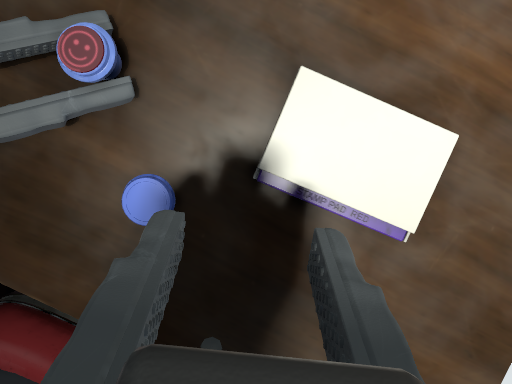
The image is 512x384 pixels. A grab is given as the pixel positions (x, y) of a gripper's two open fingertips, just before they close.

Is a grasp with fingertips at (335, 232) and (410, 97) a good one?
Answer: Yes

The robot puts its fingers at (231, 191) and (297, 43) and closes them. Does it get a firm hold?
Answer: No

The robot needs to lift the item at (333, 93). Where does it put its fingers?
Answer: [[320, 229], [385, 82]]

